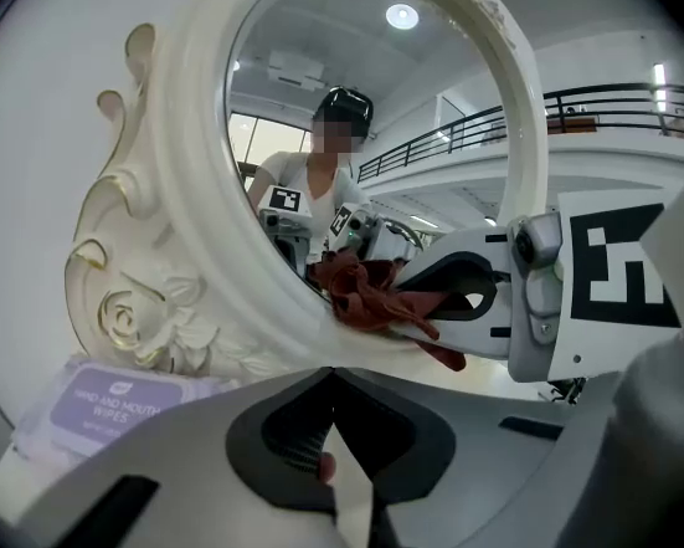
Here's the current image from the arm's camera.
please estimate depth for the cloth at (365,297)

13.1 centimetres

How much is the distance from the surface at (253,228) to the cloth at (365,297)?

9.3 centimetres

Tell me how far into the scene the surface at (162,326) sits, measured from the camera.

10.2 centimetres

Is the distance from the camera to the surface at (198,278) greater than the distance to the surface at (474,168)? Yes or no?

no

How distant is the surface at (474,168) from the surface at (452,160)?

43.7 centimetres

